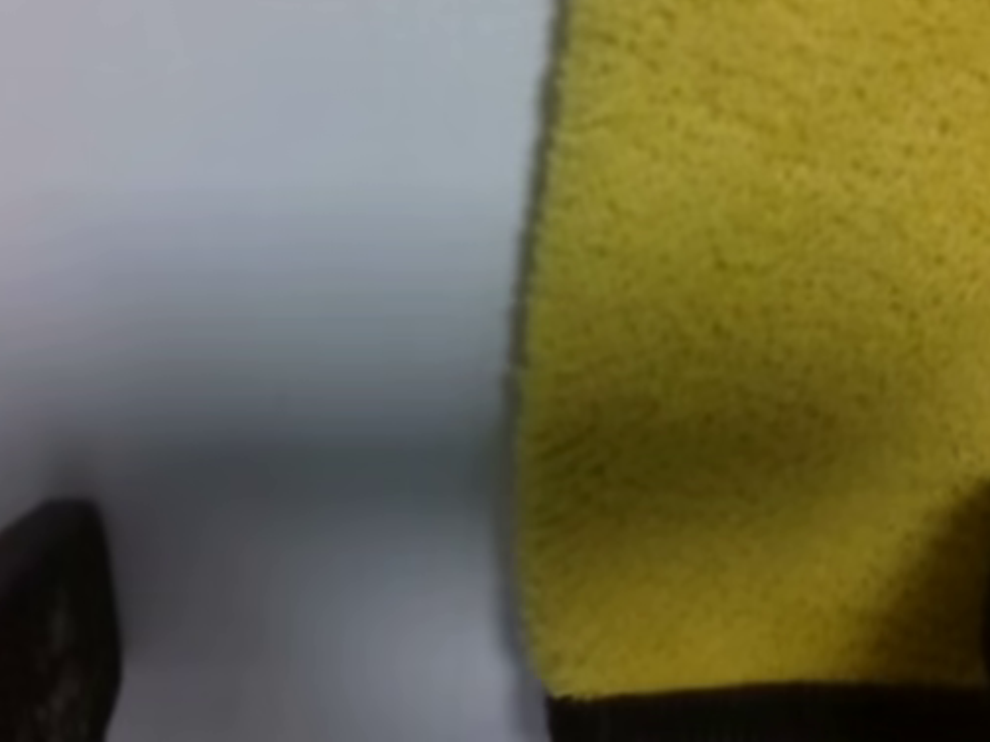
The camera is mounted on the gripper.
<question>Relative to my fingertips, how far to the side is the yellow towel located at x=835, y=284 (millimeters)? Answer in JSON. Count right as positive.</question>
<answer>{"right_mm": 25}</answer>
